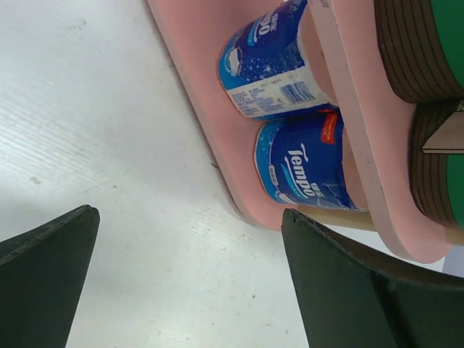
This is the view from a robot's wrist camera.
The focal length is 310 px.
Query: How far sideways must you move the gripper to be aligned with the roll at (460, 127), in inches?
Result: Right by 7.2 in.
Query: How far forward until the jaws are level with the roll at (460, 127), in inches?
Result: ~3.2 in.
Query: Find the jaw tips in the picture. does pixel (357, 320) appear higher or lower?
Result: Lower.
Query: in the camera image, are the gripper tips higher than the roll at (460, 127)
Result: No.
